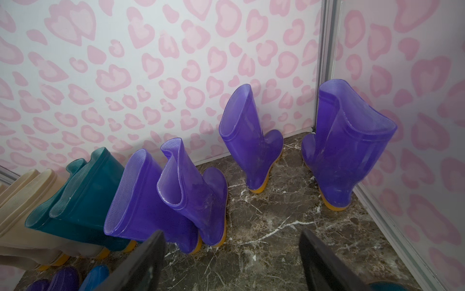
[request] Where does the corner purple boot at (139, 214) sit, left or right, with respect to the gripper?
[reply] Left.
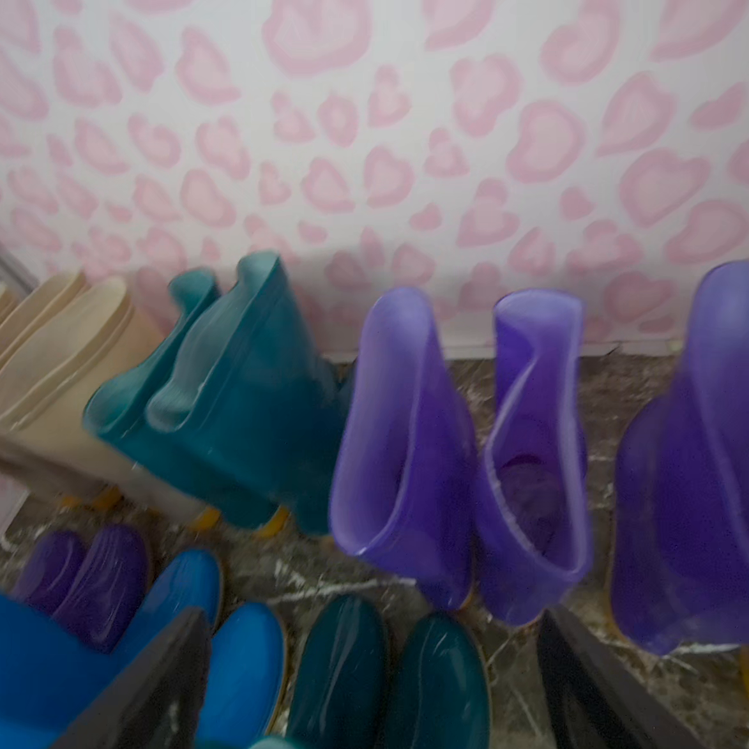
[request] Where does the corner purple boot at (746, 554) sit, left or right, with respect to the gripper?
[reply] Right.
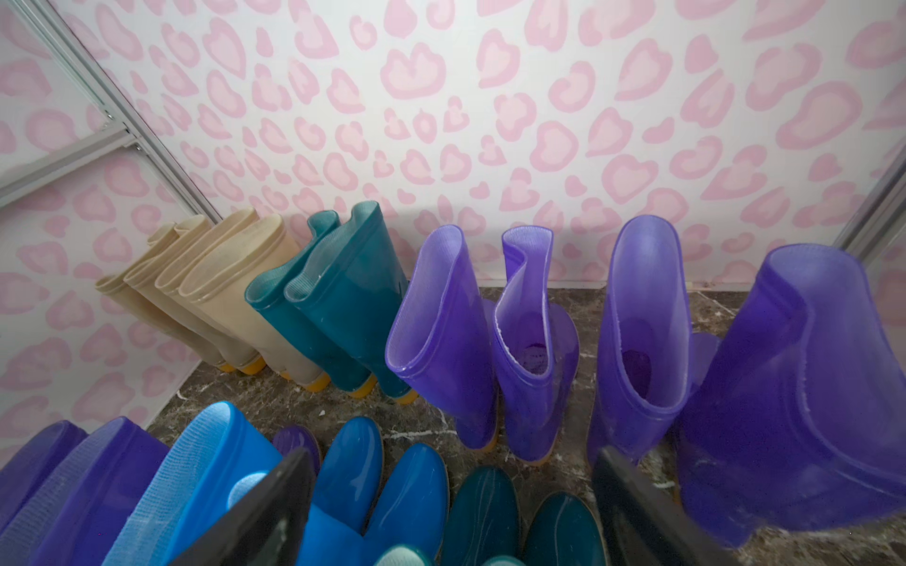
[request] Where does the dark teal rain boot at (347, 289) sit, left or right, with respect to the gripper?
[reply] Left.
